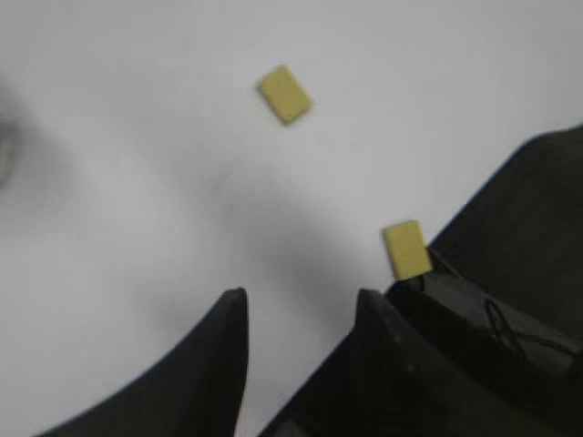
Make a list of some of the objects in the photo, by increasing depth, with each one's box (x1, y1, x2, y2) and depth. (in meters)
- yellow rectangular block: [383, 220, 433, 280]; 0.271 m
- yellow rectangular block: [260, 66, 312, 124]; 0.275 m

